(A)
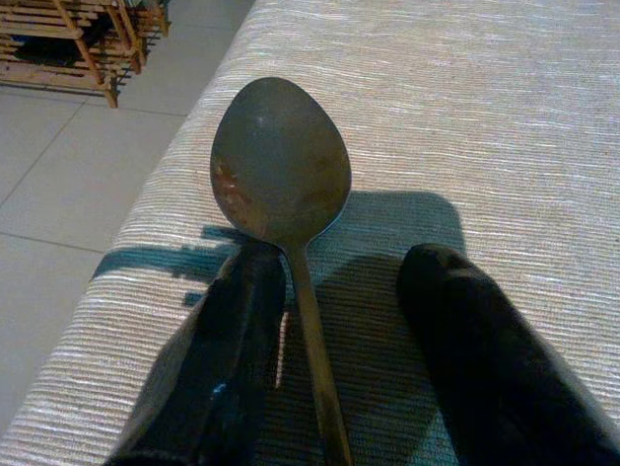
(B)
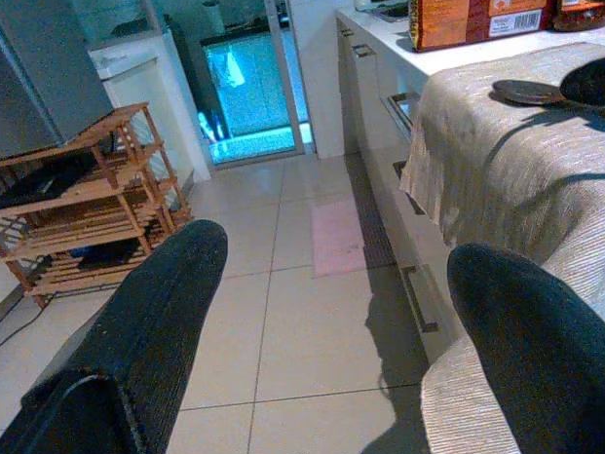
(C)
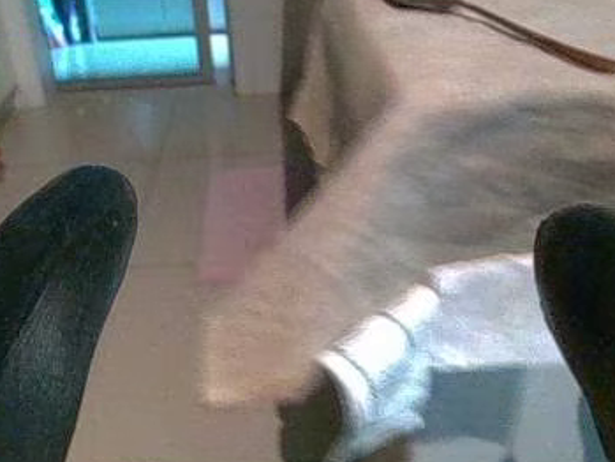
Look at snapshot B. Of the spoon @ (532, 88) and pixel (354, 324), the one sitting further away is pixel (354, 324).
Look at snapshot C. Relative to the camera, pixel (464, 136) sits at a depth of 30.5 cm.
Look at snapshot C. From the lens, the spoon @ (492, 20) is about 39.6 cm away.
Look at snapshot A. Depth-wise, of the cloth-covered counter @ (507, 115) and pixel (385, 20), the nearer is the cloth-covered counter @ (507, 115).
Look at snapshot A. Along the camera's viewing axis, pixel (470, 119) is 14.1 cm out.
